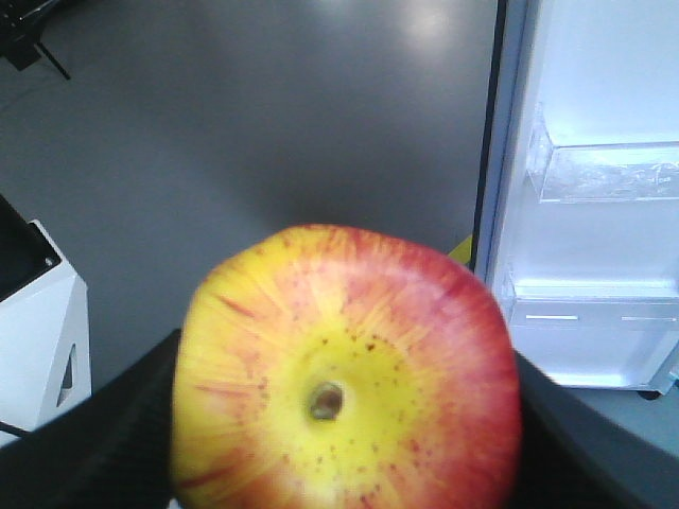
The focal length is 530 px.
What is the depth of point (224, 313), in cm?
9.4
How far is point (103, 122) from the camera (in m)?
2.100
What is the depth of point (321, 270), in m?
0.096
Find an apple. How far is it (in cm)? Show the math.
Pixel: (345, 383)
Edge pixels: (176, 366), (515, 366)
Apparent span = 515 − 176 = 339 px
True span ≈ 6.0 cm
Depth = focal length × true span ÷ apparent span = 530 × 6.0 ÷ 339 = 9.4 cm
